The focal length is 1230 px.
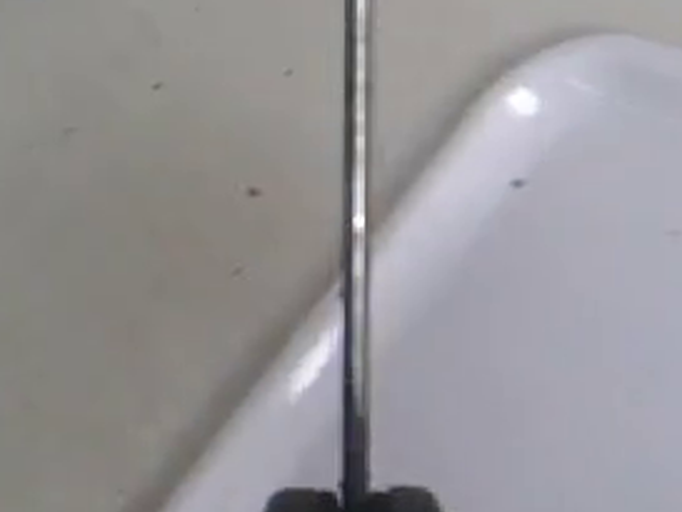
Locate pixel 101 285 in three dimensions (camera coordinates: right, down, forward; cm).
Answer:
(-6.6, 0.8, 34.1)

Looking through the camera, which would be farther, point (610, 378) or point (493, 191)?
point (493, 191)

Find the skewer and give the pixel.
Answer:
(355, 141)

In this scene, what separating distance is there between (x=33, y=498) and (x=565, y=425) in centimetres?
14.4

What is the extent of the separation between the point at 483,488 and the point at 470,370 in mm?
27

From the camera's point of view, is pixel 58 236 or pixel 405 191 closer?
pixel 405 191

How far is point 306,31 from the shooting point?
347mm

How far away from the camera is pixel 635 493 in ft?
0.765

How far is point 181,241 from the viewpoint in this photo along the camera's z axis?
0.332 metres

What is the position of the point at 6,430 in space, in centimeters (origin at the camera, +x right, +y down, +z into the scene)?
(-9.0, 4.7, 33.3)

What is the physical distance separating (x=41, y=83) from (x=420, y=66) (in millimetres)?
145

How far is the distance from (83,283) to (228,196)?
0.050m

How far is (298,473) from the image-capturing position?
275mm

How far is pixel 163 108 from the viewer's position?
36.3 cm

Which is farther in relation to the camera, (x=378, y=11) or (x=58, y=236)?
(x=58, y=236)

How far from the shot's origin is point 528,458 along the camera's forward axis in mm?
248

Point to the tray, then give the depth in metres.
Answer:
(668, 338), 0.245 metres

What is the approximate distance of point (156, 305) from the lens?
0.326 meters

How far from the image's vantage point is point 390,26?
0.331 m
